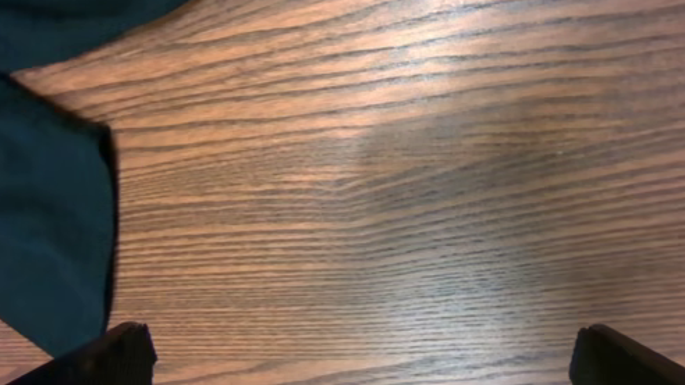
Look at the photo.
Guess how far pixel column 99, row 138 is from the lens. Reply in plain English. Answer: Pixel column 99, row 138 is at a depth of 0.227 meters.
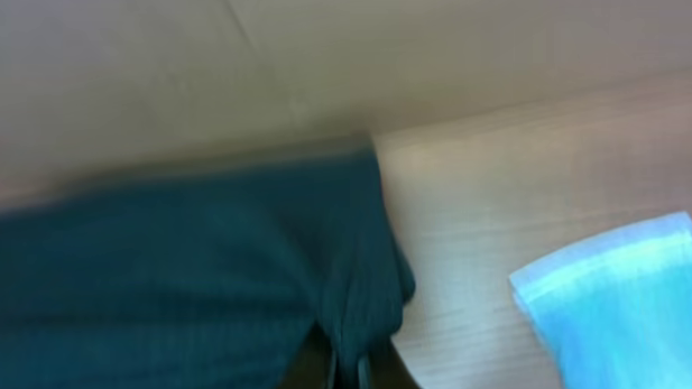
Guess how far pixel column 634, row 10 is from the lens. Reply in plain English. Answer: Pixel column 634, row 10 is at a depth of 0.378 meters.
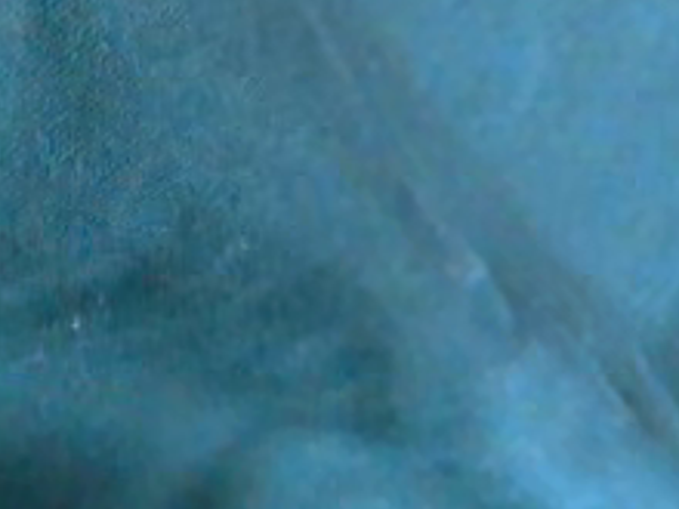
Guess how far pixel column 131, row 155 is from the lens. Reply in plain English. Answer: Pixel column 131, row 155 is at a depth of 0.129 meters.
